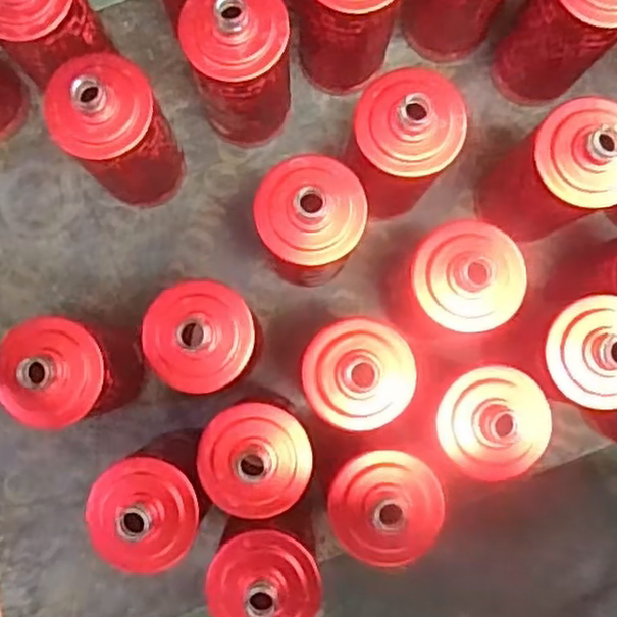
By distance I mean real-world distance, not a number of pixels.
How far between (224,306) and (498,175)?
0.342 m

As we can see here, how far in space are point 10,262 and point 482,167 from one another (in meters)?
0.490

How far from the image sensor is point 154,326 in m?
0.537

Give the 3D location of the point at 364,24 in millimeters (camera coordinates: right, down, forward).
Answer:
(46, -233, 589)

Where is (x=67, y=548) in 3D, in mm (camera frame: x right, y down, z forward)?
(-239, 238, 689)

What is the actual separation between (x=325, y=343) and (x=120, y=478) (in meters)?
0.184

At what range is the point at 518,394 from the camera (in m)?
0.533

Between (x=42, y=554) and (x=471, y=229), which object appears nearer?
(x=471, y=229)

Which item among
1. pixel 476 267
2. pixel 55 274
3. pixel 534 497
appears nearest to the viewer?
pixel 476 267

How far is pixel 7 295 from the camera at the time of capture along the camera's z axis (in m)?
0.711

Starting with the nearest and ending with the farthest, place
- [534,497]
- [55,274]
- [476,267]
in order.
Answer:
[476,267]
[55,274]
[534,497]

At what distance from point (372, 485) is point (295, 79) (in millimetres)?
421

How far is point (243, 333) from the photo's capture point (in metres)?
0.538

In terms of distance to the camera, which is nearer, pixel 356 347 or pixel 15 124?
pixel 356 347

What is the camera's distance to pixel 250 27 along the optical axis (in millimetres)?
545

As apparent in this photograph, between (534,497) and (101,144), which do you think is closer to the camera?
(101,144)

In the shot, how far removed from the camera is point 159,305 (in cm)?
53.7

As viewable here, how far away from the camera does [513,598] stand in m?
0.817

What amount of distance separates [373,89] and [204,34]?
139mm

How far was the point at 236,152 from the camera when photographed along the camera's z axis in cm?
72.7

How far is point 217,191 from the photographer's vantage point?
72.3 cm

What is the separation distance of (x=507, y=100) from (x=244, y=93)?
0.984ft

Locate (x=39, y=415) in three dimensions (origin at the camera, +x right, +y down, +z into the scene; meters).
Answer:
(-0.201, 0.080, 0.518)
